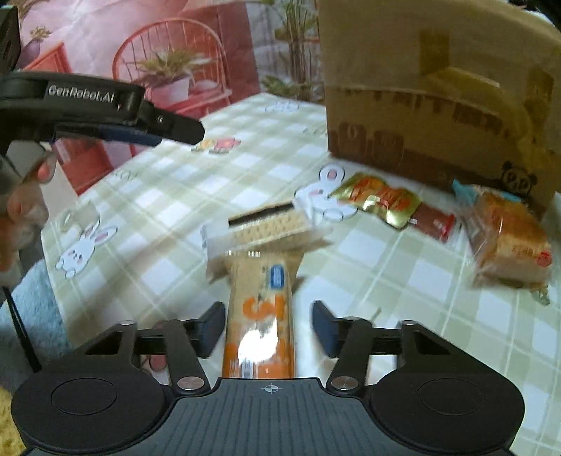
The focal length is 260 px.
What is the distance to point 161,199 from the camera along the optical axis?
315mm

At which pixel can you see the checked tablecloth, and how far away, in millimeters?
(403, 266), 196 millimeters

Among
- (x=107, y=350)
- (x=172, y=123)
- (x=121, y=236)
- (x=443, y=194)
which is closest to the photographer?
(x=107, y=350)

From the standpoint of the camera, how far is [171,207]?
0.30 meters

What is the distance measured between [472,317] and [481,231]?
0.246 feet

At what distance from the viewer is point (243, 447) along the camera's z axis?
0.123ft

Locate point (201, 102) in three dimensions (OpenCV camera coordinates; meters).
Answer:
(-0.251, -0.528, 0.860)

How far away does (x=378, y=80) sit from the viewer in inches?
8.36

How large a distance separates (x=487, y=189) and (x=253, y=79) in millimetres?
937

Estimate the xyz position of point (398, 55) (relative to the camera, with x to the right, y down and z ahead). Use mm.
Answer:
(125, -179, 179)

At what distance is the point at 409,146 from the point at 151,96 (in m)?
0.88

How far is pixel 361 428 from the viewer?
4.1 centimetres

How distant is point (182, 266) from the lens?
0.765ft

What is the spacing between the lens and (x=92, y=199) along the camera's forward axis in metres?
0.37

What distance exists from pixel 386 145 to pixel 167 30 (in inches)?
33.63

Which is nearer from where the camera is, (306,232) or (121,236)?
(306,232)

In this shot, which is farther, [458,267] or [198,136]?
[458,267]

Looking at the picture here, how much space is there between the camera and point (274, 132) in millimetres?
398
